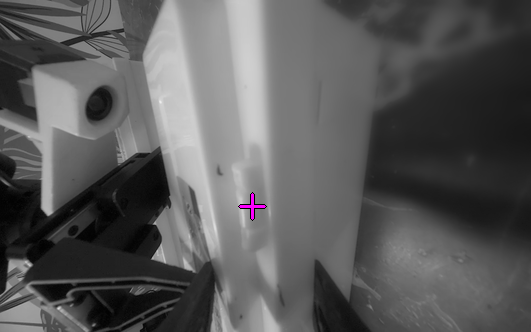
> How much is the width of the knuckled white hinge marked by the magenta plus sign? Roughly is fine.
10 mm.
